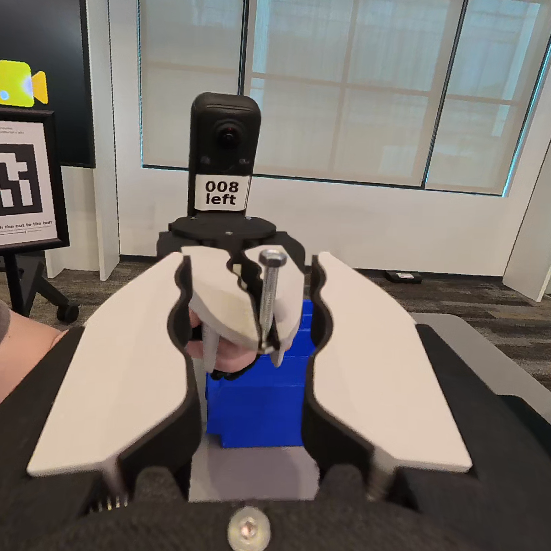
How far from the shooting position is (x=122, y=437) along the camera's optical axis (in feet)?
0.214

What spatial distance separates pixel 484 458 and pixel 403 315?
0.130 feet

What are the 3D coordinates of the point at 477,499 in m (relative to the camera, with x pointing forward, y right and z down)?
(0.060, 0.031, 0.035)

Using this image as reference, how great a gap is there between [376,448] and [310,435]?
0.57 inches

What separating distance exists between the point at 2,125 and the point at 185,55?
7.254 ft

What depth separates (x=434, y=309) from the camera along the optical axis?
271.9cm

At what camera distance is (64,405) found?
70 mm

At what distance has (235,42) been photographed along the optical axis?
8.420ft

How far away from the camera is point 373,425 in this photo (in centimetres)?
7.0

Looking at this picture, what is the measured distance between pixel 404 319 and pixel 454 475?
0.041 meters

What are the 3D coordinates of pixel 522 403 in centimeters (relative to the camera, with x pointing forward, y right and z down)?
(57.8, 37.0, 19.3)

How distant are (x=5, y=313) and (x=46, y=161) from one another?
0.567 m

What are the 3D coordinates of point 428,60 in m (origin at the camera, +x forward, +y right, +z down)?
(2.787, 1.122, -1.584)

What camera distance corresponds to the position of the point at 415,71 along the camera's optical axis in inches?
110.34

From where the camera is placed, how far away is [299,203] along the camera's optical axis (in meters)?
2.975

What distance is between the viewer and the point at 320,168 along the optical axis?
2.968 metres

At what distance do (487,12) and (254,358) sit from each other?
11.419ft

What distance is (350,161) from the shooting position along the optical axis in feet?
9.767
